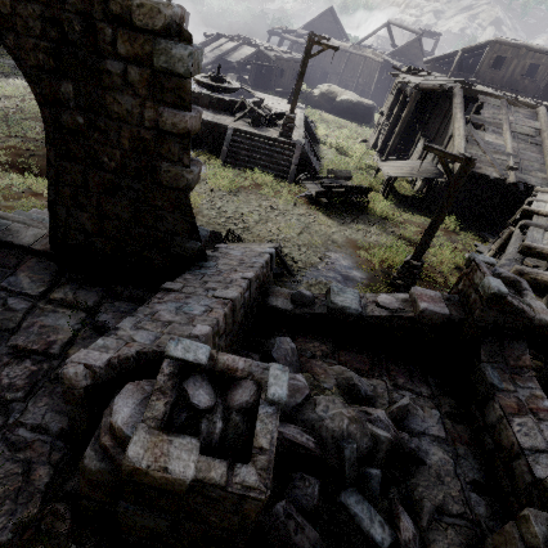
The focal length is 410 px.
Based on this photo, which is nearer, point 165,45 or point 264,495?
point 264,495

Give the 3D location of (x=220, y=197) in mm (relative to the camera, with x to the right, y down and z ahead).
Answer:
(-2370, -3294, 17620)

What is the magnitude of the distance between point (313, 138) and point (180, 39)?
2429cm

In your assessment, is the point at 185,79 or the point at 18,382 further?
the point at 185,79

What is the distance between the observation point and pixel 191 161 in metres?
7.60

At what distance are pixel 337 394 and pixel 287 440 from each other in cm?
192

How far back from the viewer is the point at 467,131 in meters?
22.8

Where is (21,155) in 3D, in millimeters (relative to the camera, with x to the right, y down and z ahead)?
(-10640, -4996, 16368)

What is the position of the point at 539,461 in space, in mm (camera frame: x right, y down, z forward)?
(3746, 2673, 6242)

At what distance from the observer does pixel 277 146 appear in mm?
21691

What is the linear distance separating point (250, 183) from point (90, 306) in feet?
44.5

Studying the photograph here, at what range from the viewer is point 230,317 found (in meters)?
6.56

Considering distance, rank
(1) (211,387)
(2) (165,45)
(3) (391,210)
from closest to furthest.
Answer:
(1) (211,387)
(2) (165,45)
(3) (391,210)

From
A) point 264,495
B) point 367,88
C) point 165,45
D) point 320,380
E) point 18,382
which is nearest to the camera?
point 264,495

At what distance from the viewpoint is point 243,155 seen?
21328 millimetres

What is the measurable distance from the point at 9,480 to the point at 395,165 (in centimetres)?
2317

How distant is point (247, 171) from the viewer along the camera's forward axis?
67.1 feet

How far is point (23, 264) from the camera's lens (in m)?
7.95

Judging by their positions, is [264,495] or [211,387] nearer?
[264,495]

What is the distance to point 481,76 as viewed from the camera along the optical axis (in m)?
34.0

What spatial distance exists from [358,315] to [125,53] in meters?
6.30

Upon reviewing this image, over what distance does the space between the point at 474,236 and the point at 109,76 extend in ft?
62.9

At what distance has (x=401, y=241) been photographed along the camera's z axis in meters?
18.6
